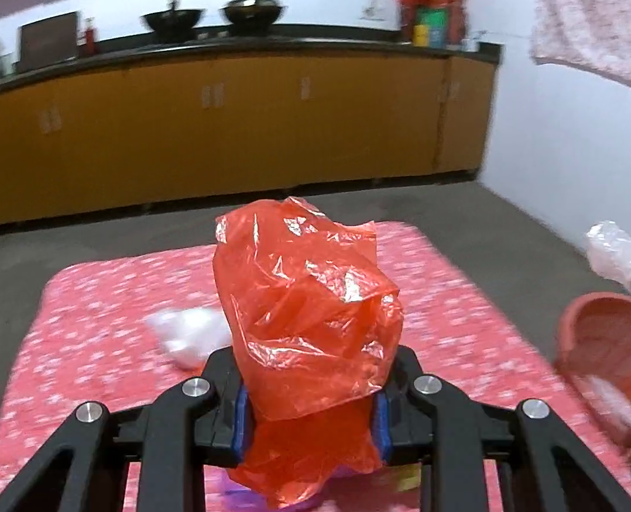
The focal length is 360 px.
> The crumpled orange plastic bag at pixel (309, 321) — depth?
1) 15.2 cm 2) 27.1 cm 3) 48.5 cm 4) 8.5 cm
4
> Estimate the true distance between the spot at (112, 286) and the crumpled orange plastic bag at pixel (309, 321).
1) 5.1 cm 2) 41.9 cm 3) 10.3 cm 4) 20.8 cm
2
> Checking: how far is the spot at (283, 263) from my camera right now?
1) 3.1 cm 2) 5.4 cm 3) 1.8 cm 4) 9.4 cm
4
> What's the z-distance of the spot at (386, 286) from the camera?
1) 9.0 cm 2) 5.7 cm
1
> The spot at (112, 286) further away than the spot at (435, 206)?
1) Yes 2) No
2
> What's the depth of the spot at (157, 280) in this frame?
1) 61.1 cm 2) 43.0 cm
2
